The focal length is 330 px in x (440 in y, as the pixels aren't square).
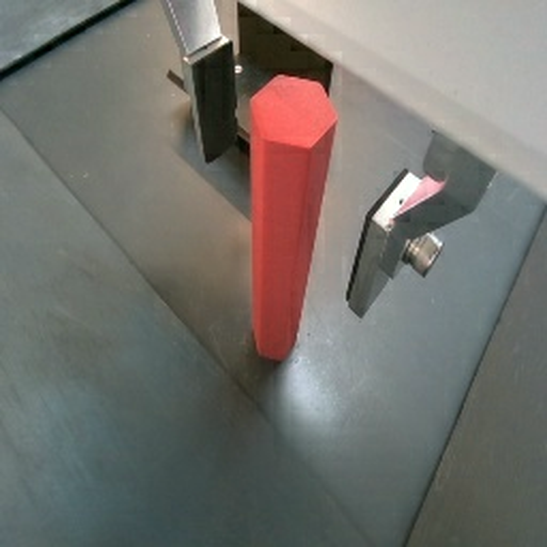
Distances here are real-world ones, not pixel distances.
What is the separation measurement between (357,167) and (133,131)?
22.5 centimetres

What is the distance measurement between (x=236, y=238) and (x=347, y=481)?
0.533ft

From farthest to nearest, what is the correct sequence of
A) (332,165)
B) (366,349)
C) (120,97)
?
(120,97)
(332,165)
(366,349)

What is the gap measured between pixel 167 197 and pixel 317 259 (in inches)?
5.53

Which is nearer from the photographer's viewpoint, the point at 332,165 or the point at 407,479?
the point at 407,479

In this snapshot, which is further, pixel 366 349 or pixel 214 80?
pixel 366 349

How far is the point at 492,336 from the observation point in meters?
0.244

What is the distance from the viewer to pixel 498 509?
174 millimetres

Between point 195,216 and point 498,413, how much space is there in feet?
0.813

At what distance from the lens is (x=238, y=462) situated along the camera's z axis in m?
0.177

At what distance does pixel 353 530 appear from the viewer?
0.188 meters

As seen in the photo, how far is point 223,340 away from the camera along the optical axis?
247mm

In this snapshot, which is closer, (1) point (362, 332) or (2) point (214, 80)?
(2) point (214, 80)

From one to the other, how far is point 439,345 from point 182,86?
279 mm

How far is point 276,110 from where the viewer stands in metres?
0.122

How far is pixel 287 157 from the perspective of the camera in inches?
4.64

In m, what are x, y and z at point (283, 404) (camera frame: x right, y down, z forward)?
(0.011, 0.068, 0.229)

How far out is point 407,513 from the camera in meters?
0.204

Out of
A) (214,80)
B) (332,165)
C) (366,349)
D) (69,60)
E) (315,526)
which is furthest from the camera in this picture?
(69,60)

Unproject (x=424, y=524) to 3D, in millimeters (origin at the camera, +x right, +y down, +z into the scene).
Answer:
(91, 110, 192)

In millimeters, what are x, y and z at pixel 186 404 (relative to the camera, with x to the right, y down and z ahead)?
(-45, 55, 186)

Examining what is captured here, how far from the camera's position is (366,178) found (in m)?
0.316

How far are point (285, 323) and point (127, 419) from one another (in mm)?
94
